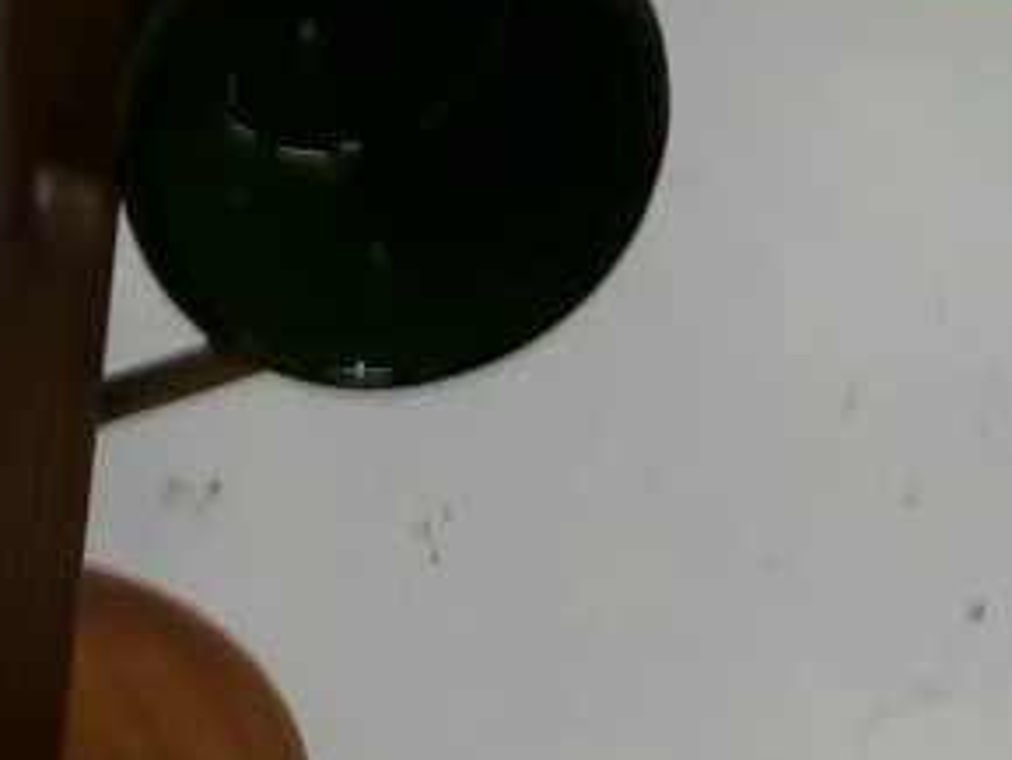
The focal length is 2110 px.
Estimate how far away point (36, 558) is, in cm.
44.3
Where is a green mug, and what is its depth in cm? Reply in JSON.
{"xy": [404, 92], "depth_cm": 42.0}
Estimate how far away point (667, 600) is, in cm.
62.2
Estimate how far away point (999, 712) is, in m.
0.609
